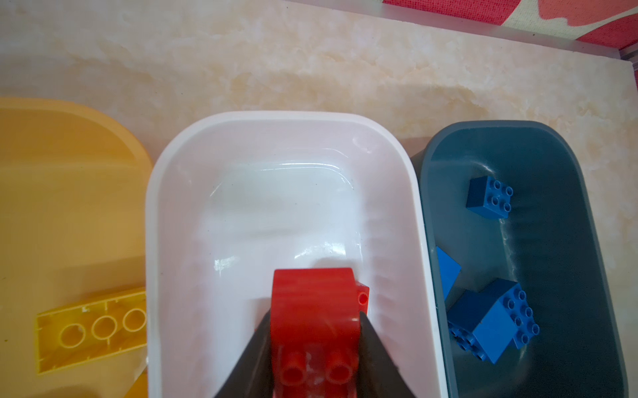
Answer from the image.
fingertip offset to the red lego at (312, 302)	right 0.0 cm, then up 2.2 cm, then back 0.8 cm
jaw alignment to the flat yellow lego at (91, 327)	left 13.8 cm, then down 4.5 cm
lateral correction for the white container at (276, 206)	left
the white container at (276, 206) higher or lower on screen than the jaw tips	higher
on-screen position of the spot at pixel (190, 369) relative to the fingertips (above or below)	below
